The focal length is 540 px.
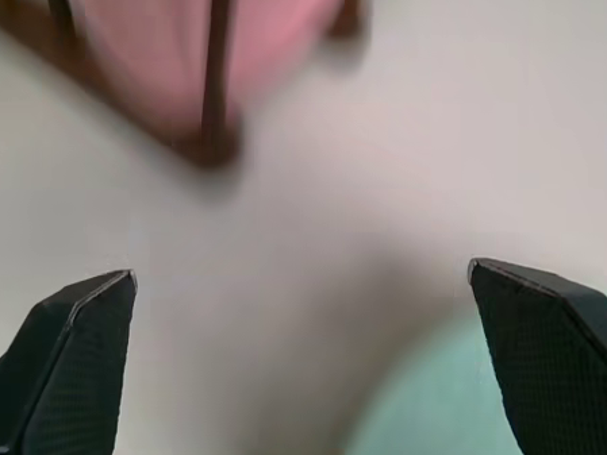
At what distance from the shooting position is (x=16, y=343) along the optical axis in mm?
65

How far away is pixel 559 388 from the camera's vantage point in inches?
3.00

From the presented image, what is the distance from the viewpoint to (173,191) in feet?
0.65

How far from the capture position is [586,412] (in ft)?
0.23

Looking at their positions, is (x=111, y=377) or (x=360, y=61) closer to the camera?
(x=111, y=377)

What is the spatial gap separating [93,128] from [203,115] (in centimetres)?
4.4

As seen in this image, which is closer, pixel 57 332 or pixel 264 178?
pixel 57 332

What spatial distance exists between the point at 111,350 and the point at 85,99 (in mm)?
157

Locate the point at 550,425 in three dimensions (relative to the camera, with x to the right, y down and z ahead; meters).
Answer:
(0.035, 0.028, 0.078)

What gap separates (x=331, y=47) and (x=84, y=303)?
0.21 metres

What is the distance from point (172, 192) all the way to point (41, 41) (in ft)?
0.28

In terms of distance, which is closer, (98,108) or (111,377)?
(111,377)

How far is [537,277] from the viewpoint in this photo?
0.286 feet

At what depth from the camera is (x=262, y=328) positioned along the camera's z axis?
176mm

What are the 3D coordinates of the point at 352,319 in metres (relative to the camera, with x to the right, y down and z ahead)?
(0.016, 0.031, 0.183)

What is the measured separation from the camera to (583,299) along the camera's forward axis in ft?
0.25

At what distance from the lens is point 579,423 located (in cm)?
7.2

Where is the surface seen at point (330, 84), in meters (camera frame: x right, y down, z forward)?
(0.012, -0.064, 0.243)

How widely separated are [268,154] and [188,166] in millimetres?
33

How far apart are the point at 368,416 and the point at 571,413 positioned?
0.09 metres

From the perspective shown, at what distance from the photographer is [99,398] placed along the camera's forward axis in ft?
0.25
